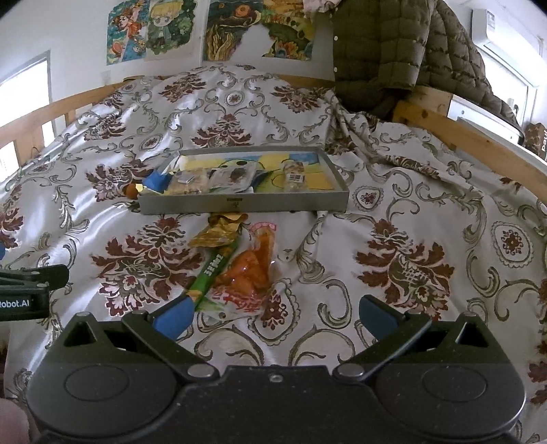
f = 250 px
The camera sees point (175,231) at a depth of 0.370 m.
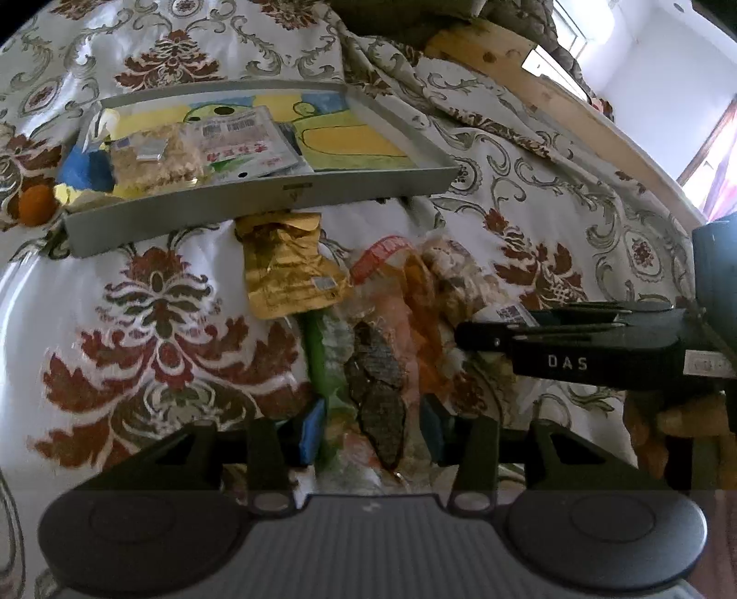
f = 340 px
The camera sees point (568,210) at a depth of 0.380 m.
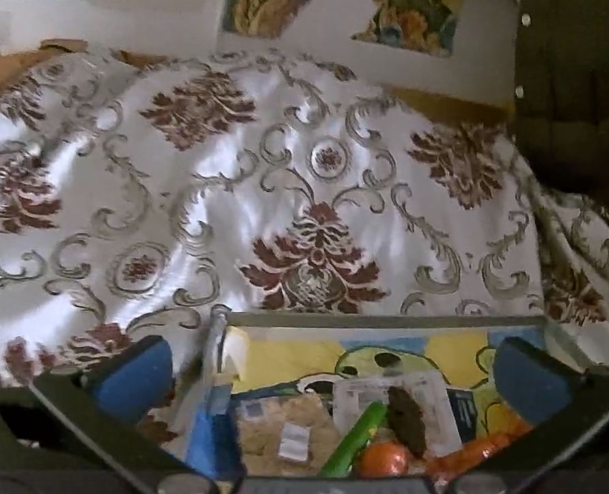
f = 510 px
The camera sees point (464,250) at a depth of 0.638 m.
